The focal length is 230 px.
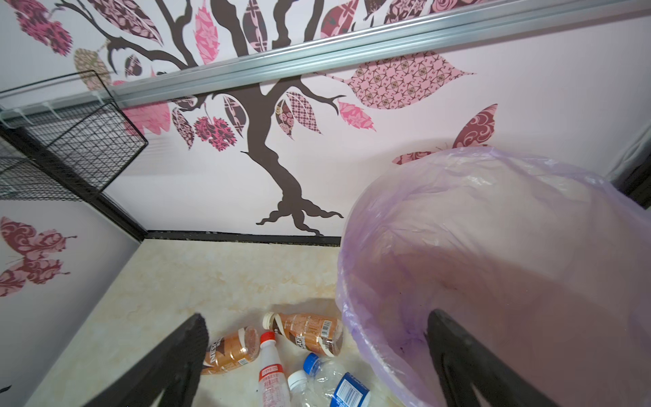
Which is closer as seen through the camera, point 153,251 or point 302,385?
point 302,385

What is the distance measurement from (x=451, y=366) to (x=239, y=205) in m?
0.61

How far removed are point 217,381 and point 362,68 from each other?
59.2cm

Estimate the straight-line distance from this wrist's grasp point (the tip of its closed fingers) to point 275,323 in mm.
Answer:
420

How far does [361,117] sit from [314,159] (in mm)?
131

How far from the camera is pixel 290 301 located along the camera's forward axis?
0.52 m

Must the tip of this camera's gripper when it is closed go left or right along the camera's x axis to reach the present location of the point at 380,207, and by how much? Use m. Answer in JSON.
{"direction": "right", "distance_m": 0.087}

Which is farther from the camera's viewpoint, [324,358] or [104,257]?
[104,257]

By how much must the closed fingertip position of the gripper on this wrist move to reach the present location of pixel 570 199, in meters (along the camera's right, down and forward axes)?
(0.261, -0.044, 0.138)

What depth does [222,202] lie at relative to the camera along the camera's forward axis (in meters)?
0.63

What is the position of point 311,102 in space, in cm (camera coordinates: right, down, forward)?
(-0.8, -14.5, 39.0)

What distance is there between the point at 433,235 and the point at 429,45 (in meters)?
0.26

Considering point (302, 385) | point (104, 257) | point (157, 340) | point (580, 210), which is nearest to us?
point (580, 210)

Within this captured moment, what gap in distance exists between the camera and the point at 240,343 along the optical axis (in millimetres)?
421

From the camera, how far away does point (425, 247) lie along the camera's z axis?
0.40 metres

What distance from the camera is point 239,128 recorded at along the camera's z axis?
0.45 meters

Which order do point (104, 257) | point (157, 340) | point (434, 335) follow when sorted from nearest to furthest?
point (434, 335)
point (157, 340)
point (104, 257)

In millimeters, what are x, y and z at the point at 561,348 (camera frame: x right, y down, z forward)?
(276, 163, 256)

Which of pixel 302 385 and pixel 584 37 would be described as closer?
pixel 584 37

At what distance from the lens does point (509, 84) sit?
0.32m

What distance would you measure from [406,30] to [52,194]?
2.828 ft

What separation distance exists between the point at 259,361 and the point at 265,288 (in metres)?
0.14

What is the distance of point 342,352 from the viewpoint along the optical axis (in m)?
0.43

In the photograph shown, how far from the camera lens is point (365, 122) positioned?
1.318 ft

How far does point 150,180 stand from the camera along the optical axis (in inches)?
23.96

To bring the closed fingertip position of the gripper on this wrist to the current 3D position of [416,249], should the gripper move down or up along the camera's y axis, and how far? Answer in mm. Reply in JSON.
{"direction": "down", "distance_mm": 41}

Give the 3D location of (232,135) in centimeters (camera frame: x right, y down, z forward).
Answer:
(-17.1, -11.1, 46.7)
